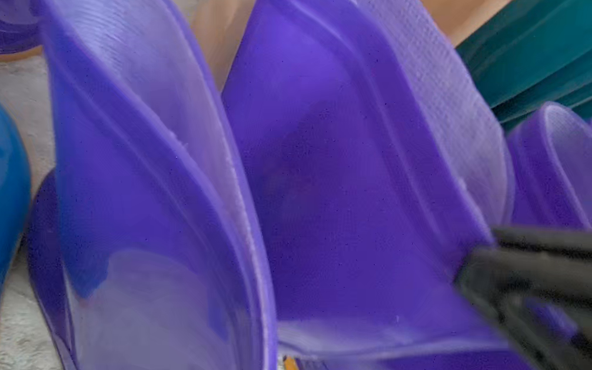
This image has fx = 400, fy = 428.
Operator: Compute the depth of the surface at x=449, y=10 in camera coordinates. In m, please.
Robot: Around 0.291 m
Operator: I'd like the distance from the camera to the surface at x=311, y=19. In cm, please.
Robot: Around 13.4 cm
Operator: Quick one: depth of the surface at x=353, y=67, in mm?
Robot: Around 136 mm
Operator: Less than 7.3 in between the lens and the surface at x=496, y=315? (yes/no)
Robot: Yes
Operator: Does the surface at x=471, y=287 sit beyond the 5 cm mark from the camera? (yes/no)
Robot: Yes
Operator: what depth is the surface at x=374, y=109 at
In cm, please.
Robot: Around 13.5 cm
